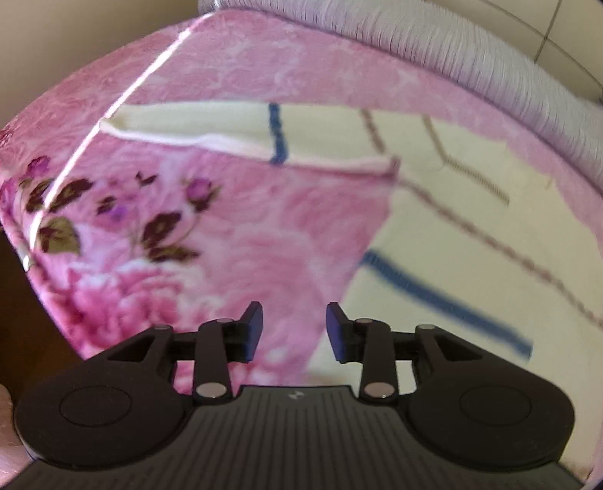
please estimate depth for the surface at x=212, y=177
Answer in cm.
30.8 cm

distance from camera to the surface at x=90, y=267 (cm)?
22.1 cm

In this picture, how far from the camera is the surface at x=203, y=259 (cm)?
25.6 cm

Guess how far the surface at x=344, y=247 is from the lens. Answer in cm.
28.5 cm

How far does the surface at x=212, y=177 sit from the surface at x=313, y=346 (cm)?
21.0 cm

